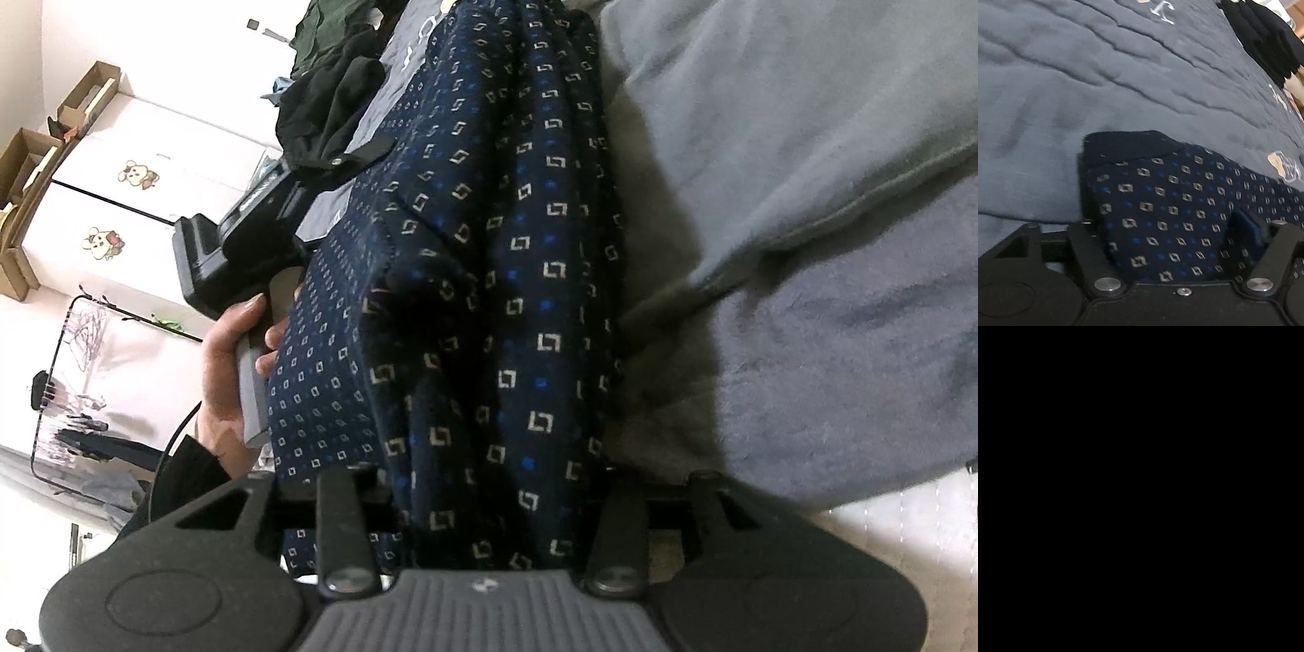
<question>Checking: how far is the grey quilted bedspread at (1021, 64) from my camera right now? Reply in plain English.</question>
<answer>Judging by eye, the grey quilted bedspread at (1021, 64) is 0.14m from the camera.</answer>
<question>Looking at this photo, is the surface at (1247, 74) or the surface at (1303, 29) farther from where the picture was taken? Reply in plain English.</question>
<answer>Of the surface at (1247, 74) and the surface at (1303, 29), the one farther from the camera is the surface at (1303, 29).</answer>
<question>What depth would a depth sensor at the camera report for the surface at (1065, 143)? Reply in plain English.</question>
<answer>Along the camera's viewing axis, the surface at (1065, 143) is 0.14m out.</answer>
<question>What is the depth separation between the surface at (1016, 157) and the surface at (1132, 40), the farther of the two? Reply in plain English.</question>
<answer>Depth-wise, the surface at (1132, 40) exceeds the surface at (1016, 157) by 0.13m.</answer>
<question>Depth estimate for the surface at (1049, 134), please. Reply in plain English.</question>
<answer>The range from the camera to the surface at (1049, 134) is 0.13m.</answer>
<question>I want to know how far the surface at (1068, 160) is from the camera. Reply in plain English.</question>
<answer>Seen from the camera, the surface at (1068, 160) lies at a depth of 0.13m.</answer>
